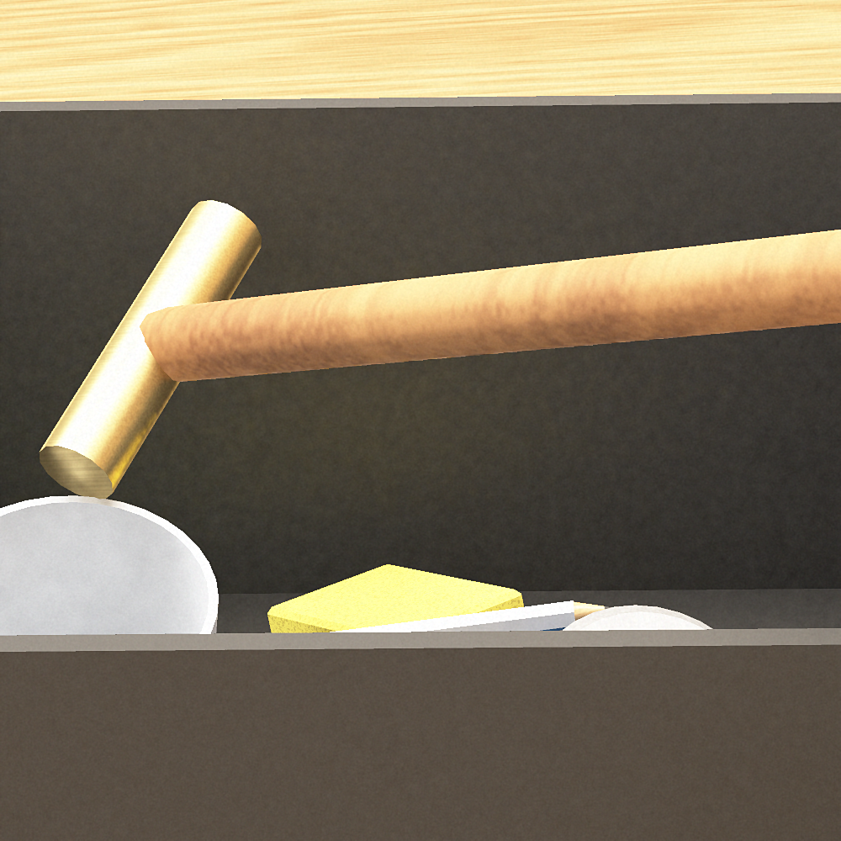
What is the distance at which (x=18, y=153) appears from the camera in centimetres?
98.7

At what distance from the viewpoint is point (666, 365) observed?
1.038m

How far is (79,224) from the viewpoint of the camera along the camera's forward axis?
1004mm

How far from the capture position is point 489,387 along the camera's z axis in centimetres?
104.4

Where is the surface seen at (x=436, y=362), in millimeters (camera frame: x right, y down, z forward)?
(6, -22, 1038)

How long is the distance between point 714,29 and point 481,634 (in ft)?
2.656

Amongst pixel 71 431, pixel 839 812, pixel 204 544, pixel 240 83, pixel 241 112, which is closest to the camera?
pixel 839 812

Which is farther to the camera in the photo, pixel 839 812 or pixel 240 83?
pixel 240 83

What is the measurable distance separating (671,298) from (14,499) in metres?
0.382

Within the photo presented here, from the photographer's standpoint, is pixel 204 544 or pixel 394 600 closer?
pixel 394 600

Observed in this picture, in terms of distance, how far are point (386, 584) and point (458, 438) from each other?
0.079 m

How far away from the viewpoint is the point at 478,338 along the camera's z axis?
0.823m

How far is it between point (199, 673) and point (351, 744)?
4.7 cm

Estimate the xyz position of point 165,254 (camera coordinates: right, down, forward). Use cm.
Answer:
(-8.6, -5.6, 94.1)

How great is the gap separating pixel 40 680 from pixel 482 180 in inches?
12.52

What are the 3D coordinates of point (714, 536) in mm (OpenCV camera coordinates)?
(114, 45, 1084)

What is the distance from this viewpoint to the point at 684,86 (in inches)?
56.77

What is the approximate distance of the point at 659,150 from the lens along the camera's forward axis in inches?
38.79

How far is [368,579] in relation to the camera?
1.015 m

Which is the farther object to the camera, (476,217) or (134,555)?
(476,217)

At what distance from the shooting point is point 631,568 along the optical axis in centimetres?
109.4

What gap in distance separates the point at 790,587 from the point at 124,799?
1.322 feet

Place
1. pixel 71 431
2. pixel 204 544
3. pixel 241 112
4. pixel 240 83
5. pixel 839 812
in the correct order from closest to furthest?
pixel 839 812 → pixel 71 431 → pixel 241 112 → pixel 204 544 → pixel 240 83
